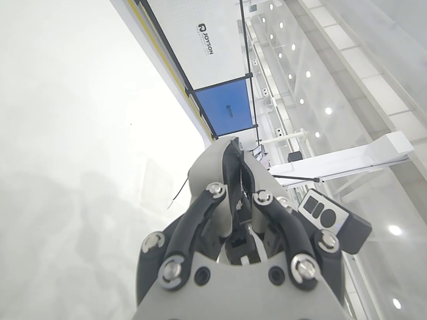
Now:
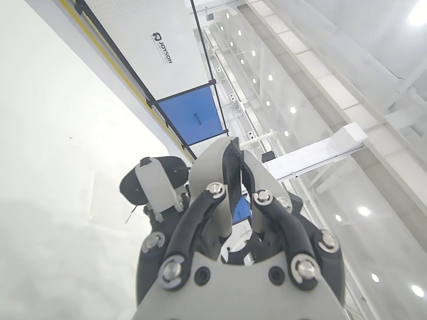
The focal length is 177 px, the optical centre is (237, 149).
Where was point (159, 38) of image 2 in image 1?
[203, 29]
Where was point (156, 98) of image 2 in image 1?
[194, 87]
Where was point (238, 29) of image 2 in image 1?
[280, 21]
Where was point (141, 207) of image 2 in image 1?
[180, 194]
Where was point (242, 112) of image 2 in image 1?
[273, 108]
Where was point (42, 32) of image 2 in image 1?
[111, 22]
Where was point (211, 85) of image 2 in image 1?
[247, 79]
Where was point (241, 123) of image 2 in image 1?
[271, 119]
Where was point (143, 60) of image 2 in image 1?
[186, 50]
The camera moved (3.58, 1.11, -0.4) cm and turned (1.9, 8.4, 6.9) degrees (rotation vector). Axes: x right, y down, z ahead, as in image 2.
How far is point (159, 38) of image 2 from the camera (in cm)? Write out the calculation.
Same point in image 1: (203, 29)
Lens distortion: small
With the camera's turn undone = (203, 29) rotated by (-1.9, -8.4, -6.9) degrees = (162, 39)
Shift in x = 162 - 159 = 3 px, too small to triangulate
Depth ≈ 194.0 cm
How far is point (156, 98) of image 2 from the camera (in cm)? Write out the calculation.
Same point in image 1: (194, 87)
Lens distortion: small
With the camera's turn undone = (194, 87) rotated by (-1.9, -8.4, -6.9) degrees = (159, 98)
Shift in x = 159 - 156 = 3 px, too small to triangulate
Depth ≈ 259.4 cm
